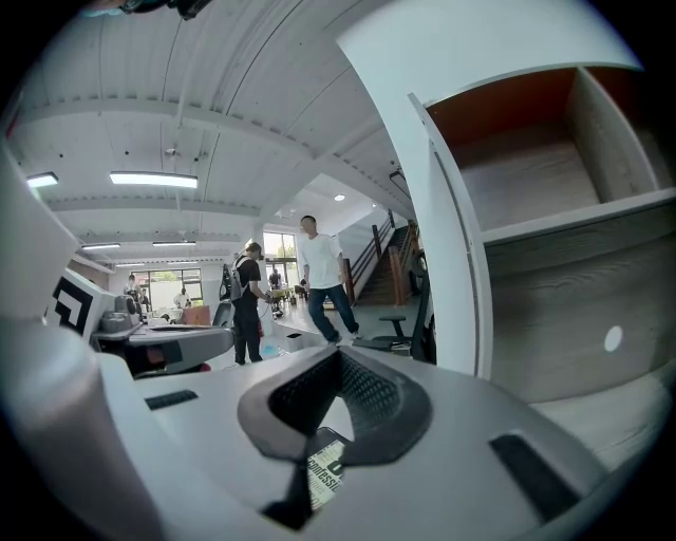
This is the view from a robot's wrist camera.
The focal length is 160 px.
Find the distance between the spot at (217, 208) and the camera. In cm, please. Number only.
254
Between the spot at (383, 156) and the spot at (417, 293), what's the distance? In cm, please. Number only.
323
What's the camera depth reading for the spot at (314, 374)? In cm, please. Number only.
7
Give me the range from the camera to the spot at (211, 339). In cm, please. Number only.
12
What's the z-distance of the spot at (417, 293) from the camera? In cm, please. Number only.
388
